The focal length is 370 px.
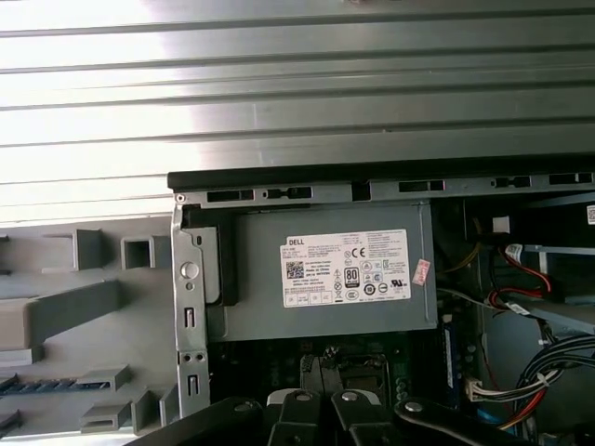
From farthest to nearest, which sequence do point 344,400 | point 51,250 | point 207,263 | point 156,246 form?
point 51,250 → point 156,246 → point 207,263 → point 344,400

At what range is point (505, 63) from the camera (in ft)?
1.278

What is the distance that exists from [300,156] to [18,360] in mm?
343

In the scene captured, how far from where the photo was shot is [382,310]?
8.77 inches

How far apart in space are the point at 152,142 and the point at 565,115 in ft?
1.432

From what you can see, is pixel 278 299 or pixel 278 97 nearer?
pixel 278 299

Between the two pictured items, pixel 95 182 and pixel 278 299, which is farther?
pixel 95 182

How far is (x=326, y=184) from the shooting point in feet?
0.702

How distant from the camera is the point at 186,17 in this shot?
38.5 cm

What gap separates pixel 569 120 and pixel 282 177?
14.07 inches

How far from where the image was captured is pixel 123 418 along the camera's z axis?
1.161 ft

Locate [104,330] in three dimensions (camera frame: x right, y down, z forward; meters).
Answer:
(-0.192, 0.103, 0.367)

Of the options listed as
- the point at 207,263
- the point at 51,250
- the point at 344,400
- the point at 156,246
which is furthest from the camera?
the point at 51,250

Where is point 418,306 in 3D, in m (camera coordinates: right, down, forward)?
(0.075, 0.047, 0.223)

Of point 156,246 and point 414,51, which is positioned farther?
point 414,51

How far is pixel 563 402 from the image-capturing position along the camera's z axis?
384mm

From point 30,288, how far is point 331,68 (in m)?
0.382

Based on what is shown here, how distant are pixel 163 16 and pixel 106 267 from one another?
0.268 m

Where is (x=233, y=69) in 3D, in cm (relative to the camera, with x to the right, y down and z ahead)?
(-6.5, -16.6, 38.4)

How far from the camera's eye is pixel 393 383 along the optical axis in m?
0.361

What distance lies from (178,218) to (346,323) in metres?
0.116

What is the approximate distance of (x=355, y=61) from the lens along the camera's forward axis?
1.270 ft

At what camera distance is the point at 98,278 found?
1.208 ft
